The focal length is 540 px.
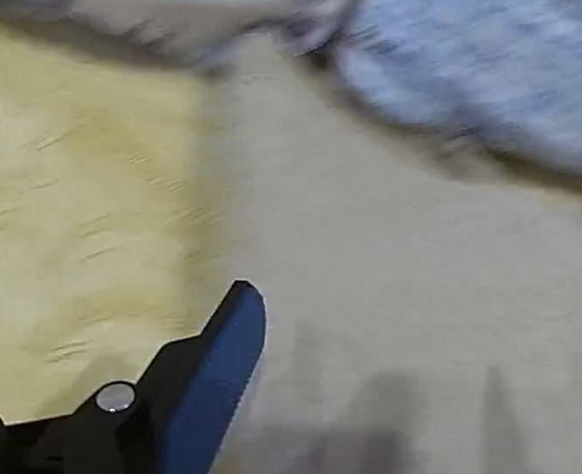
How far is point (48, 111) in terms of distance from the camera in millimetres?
193

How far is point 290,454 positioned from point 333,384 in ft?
0.110

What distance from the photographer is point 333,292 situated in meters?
0.219

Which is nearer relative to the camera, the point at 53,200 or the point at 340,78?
the point at 53,200

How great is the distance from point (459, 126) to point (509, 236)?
6.6 centimetres

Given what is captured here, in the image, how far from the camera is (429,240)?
248 millimetres

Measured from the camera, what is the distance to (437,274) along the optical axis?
0.794ft

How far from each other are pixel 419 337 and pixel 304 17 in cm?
15.0

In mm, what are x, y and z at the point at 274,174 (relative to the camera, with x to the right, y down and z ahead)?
(-7, -27, 231)

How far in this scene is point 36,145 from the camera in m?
0.187

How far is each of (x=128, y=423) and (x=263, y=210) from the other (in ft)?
0.490

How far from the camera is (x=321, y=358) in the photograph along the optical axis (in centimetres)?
20.3

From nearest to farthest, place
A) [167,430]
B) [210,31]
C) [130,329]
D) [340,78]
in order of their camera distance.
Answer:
[167,430], [130,329], [210,31], [340,78]

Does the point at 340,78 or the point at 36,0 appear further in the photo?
the point at 340,78

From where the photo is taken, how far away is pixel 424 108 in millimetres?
245

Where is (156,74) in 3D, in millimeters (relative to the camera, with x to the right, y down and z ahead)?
(-62, -69, 225)

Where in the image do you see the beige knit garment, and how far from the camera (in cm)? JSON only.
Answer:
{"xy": [433, 246], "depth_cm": 24.8}

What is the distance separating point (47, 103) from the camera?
194 mm
